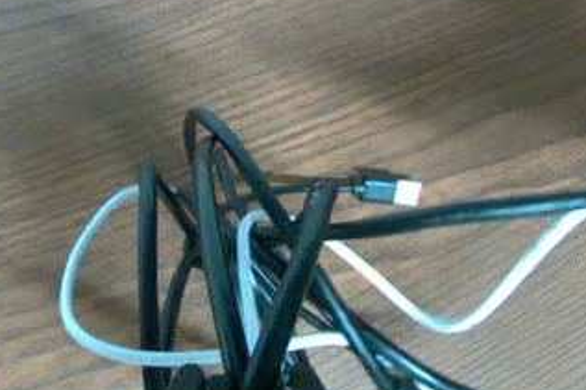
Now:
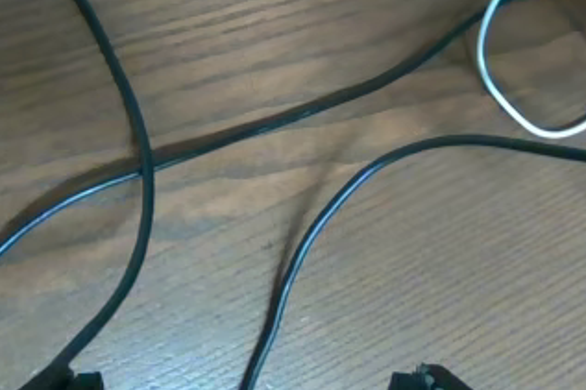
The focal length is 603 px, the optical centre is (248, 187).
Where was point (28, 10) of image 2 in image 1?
[118, 145]
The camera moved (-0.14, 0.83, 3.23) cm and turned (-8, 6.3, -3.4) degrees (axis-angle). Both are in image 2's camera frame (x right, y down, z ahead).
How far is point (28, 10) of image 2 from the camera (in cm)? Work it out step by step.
In image 1: (118, 145)
Lens distortion: small
With the camera's turn undone = (118, 145) rotated by (8, -6.3, 3.4) degrees = (48, 46)
Disparity in y = 46 − 10 = 36 px
Pixels from centre = 46 − 187 = -141 px
Depth = (focal length × move down − pixels from centre × move ahead) ÷ disparity = (603 × 0.83 − (-141) × 3.23) ÷ 36 = (500.49 − (-455.43)) ÷ 36 = 955.92 ÷ 36 = 26.6 cm
